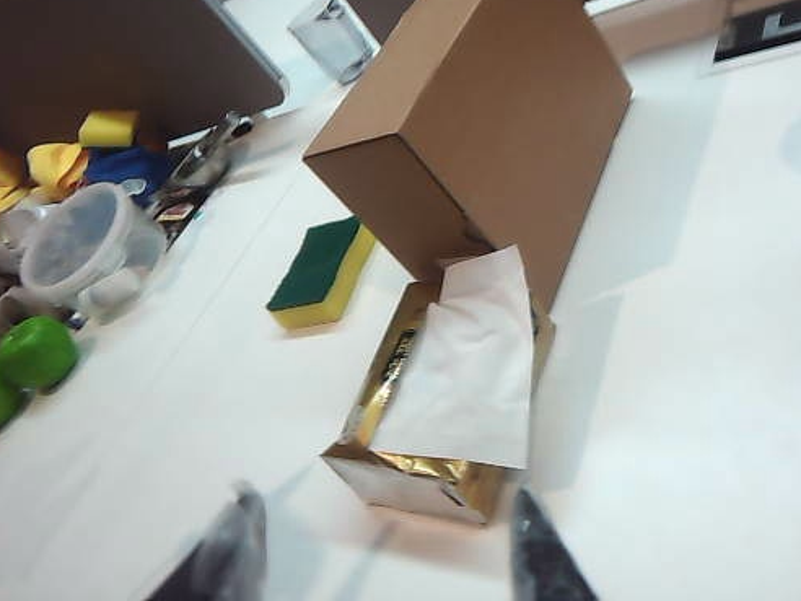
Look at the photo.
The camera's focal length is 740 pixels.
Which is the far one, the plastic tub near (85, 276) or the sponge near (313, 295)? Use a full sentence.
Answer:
Given the plastic tub near (85, 276) and the sponge near (313, 295), the farther one from the lens is the plastic tub.
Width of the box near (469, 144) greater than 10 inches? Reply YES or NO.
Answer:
NO.
